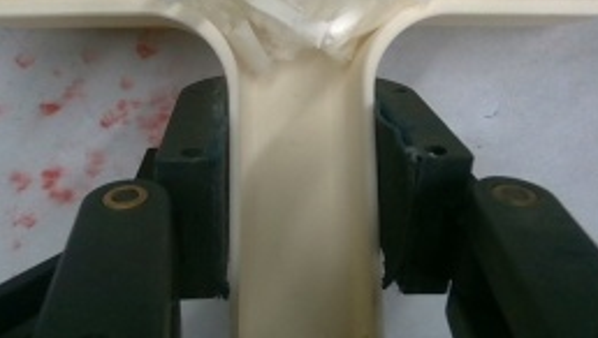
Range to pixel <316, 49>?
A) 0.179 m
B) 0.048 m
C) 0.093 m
C

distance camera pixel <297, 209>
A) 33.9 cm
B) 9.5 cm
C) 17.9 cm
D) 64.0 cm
B

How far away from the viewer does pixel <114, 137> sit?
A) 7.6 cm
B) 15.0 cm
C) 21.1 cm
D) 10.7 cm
D

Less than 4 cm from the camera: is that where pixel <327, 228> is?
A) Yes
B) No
B

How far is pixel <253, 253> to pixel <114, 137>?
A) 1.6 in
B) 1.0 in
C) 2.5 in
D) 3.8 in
A

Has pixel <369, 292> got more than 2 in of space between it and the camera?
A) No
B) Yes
B

